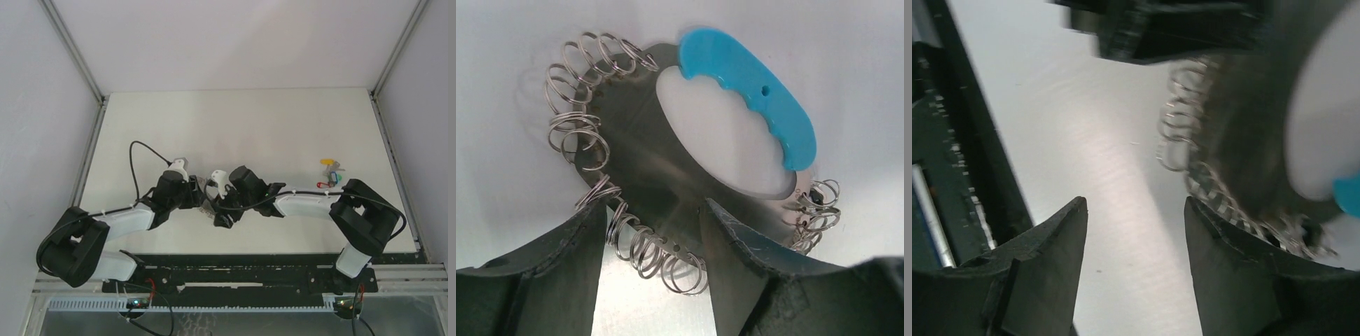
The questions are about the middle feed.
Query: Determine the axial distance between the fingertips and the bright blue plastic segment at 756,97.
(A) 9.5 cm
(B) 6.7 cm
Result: B
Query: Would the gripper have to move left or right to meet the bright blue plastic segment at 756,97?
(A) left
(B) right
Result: B
